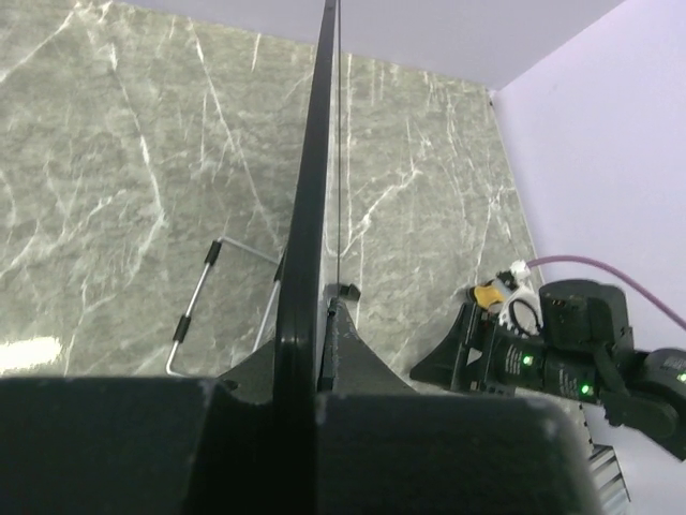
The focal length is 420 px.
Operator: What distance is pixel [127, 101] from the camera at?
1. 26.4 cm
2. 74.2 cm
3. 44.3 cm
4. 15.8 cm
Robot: 3
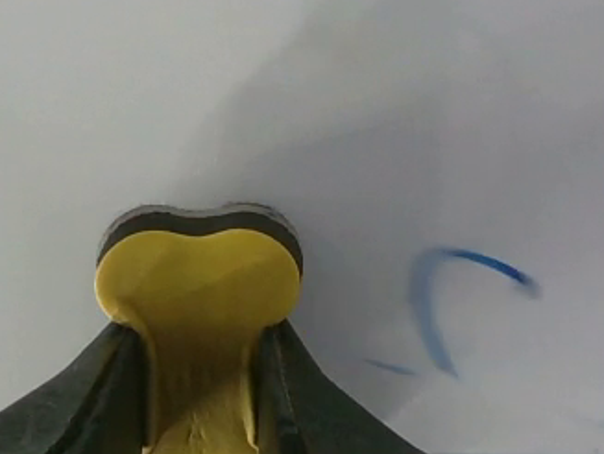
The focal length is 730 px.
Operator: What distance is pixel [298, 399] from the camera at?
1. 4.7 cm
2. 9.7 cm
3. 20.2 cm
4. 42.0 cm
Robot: 2
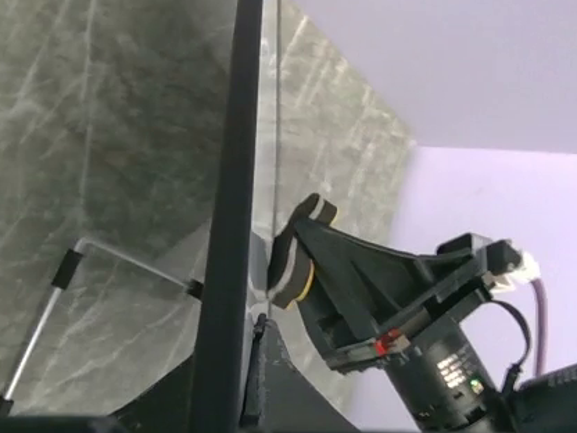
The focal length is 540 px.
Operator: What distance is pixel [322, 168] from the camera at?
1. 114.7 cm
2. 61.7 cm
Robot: 2
